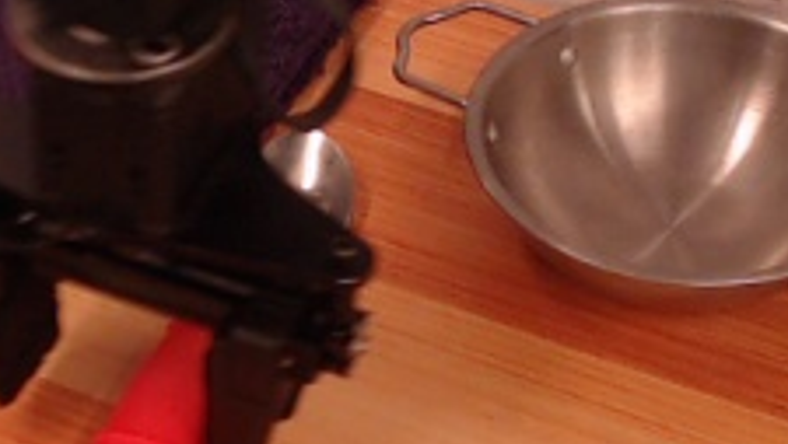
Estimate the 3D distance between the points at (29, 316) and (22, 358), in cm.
1.0
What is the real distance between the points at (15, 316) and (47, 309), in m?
0.016
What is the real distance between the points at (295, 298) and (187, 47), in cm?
6.0
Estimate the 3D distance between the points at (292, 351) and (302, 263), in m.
0.025
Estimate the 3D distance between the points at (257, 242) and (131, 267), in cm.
3.2
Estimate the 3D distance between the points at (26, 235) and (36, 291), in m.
0.030
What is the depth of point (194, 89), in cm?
39.0
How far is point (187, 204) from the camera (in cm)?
40.8
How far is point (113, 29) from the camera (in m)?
0.370
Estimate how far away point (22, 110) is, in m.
0.426
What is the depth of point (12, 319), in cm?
45.1
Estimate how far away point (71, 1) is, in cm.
37.0
